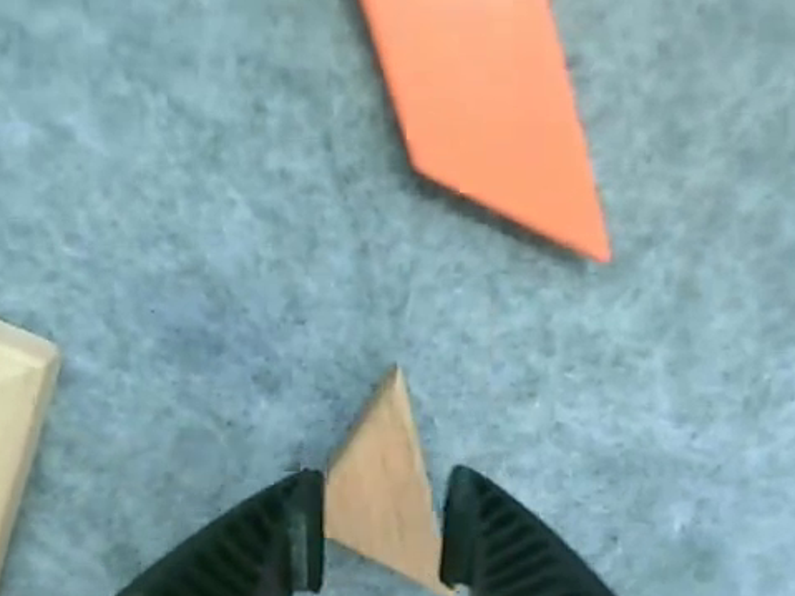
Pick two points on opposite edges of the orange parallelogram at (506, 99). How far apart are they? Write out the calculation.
Real size ≈ 2.5 cm
Edges: (402, 125), (570, 84)
Size in the image = sqrt((570 - 402)^2 + (125 - 84)^2) = 173 px
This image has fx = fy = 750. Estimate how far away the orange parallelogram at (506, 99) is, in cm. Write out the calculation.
Depth = focal length * real size / size in the image = 750 * 2.5 / 173 = 10.8 cm
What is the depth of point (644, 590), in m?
0.15
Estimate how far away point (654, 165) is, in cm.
12.3
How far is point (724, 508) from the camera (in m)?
0.14
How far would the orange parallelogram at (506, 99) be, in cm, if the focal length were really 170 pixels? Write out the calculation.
Depth = focal length * real size / size in the image = 170 * 2.5 / 173 = 2.5 cm
